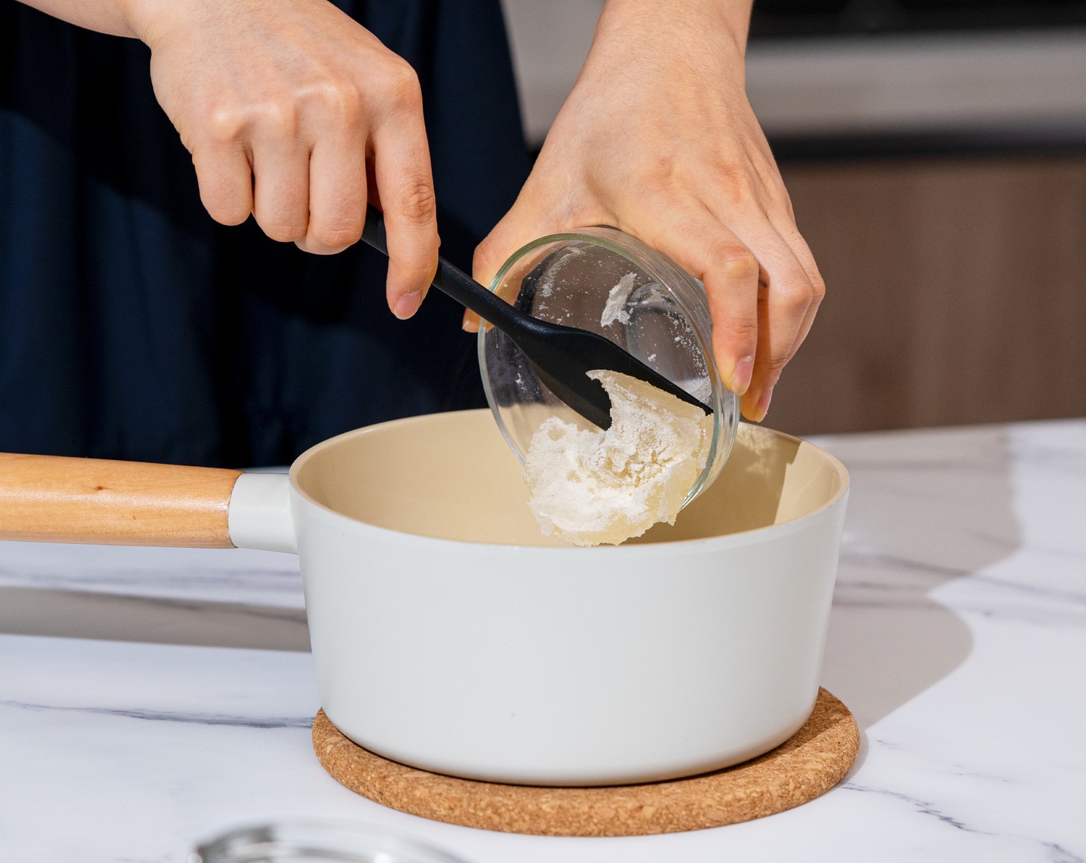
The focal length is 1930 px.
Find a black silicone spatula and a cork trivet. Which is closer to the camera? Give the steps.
Black silicone spatula: at (548, 341), depth ≈ 65.8 cm
Cork trivet: at (608, 802), depth ≈ 56.2 cm
Comparison: 56.2 < 65.8
Closer: cork trivet
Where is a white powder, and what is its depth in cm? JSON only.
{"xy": [618, 465], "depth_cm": 66.9}
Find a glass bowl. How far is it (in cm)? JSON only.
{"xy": [612, 312], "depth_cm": 69.4}
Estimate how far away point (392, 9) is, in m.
0.896
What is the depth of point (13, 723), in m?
0.621
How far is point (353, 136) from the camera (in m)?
0.617
